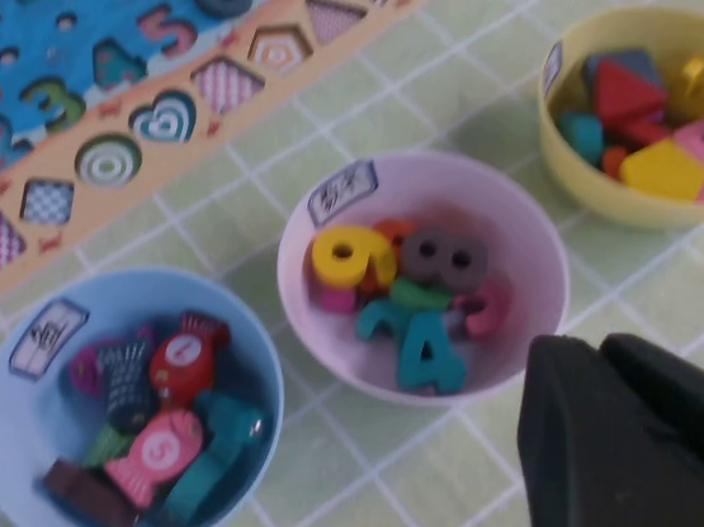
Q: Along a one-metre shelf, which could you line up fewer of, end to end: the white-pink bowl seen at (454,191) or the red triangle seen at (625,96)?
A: the white-pink bowl
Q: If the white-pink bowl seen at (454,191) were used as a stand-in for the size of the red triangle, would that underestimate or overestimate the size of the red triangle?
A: overestimate
